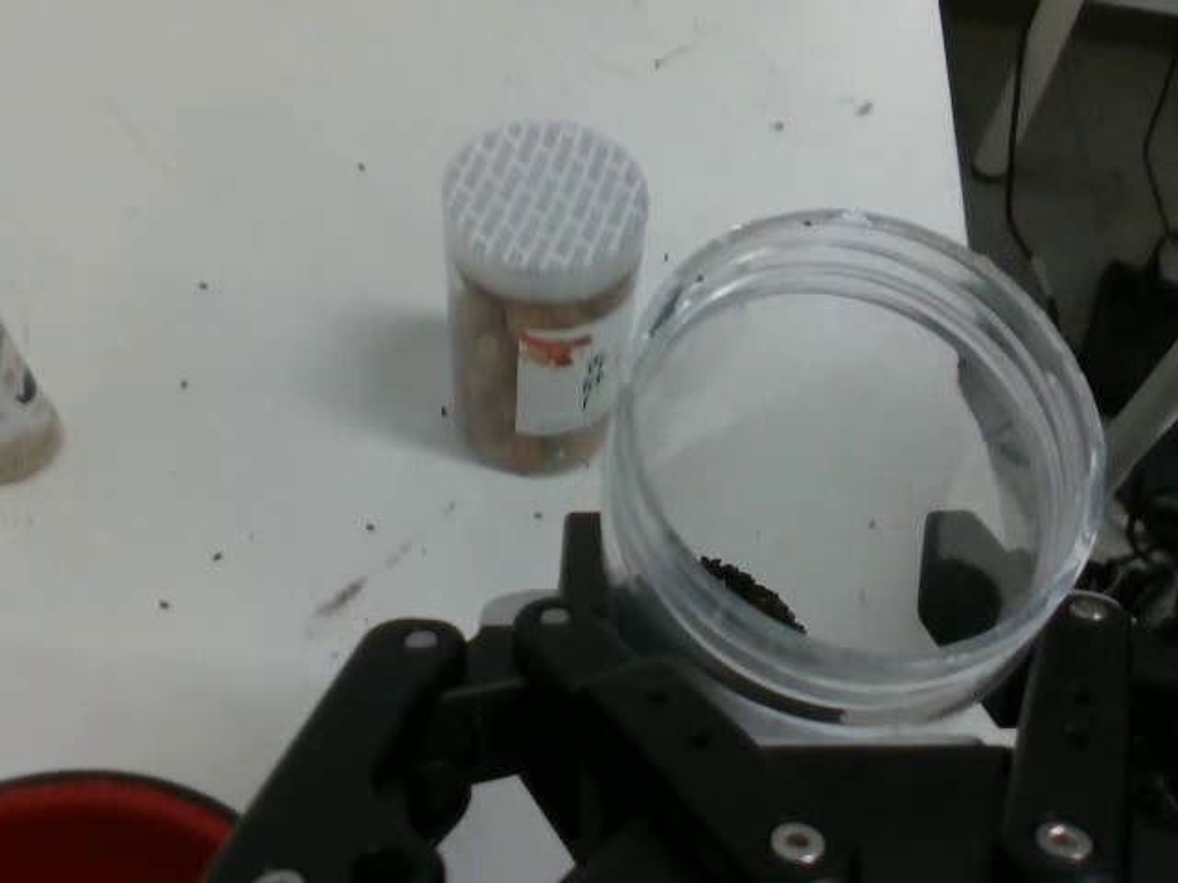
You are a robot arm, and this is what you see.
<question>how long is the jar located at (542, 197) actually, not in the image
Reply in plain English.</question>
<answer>The longest measurement of the jar located at (542, 197) is around 13 cm.</answer>
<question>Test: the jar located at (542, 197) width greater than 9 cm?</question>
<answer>no</answer>
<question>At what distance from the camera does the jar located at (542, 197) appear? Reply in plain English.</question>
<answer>The distance from the camera to the jar located at (542, 197) comes out to 34 cm.</answer>
